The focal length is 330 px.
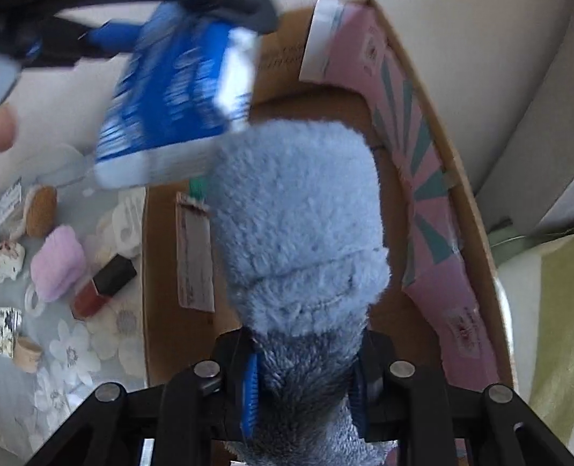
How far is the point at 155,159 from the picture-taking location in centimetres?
11.1

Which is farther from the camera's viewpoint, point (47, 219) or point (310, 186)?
point (47, 219)

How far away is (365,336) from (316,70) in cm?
24.9

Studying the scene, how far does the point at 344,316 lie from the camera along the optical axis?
0.290 feet

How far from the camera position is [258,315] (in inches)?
3.47

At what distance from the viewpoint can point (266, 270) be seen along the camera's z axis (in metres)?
0.087

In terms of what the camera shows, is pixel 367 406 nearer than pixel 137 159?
Yes

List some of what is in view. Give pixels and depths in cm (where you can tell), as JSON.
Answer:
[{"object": "pack", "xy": [183, 93], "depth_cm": 10.1}, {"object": "pink packet", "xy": [414, 200]}, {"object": "paper label", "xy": [195, 256], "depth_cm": 20.5}, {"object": "floral cloth", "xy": [71, 355], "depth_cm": 29.2}, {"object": "fluffy blue slipper", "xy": [296, 232], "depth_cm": 8.6}, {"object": "dark red bottle", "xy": [105, 286], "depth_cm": 27.8}]

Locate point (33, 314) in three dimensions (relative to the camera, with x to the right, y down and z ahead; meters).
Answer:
(-0.319, 0.107, 0.314)

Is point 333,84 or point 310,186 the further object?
point 333,84

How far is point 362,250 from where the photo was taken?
88 mm

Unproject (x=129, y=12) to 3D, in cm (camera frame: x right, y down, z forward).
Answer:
(-13.3, -18.0, 20.4)

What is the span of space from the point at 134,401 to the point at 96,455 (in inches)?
0.92

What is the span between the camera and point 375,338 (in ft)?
0.315

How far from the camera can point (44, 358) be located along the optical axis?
294mm

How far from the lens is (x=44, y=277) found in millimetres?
281

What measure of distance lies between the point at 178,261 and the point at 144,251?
2.5 cm

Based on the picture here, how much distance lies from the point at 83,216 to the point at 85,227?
0.018 metres
